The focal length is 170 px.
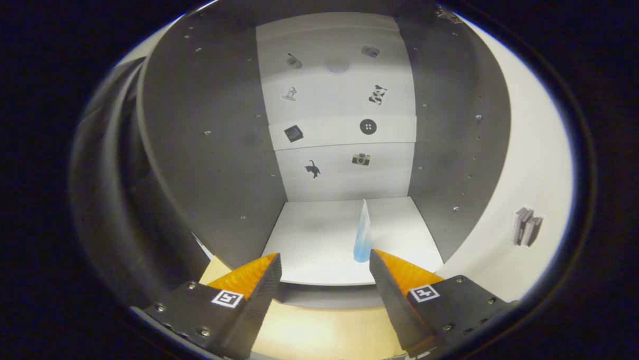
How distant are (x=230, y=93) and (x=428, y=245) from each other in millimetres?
467

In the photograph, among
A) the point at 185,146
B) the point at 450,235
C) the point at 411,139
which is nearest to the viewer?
the point at 185,146

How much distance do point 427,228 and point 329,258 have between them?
0.213 m

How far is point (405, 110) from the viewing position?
1.079 feet

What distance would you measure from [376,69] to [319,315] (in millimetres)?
676

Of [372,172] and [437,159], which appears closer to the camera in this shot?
[437,159]

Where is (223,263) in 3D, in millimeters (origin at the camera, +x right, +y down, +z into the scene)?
(-134, 130, 186)

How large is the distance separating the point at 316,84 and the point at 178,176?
329 mm

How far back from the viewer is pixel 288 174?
1.434 feet

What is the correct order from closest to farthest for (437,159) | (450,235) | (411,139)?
(450,235) → (437,159) → (411,139)

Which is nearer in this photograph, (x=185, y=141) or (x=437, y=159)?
(x=185, y=141)

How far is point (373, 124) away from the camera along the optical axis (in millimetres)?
356

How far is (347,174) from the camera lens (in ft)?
1.383

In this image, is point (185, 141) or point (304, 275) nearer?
point (185, 141)

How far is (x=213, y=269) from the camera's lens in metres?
0.546

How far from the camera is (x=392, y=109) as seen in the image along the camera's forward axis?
33.2cm

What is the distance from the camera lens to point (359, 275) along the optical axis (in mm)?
230

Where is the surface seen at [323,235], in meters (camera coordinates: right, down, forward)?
(0.007, 0.125, 0.325)

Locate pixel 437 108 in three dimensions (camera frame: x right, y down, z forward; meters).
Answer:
(0.211, -0.153, 0.232)

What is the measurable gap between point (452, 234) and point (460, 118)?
0.684 ft

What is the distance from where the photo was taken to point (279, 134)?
1.268ft

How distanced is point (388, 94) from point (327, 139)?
0.188 metres

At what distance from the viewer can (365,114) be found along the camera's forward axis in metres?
0.348
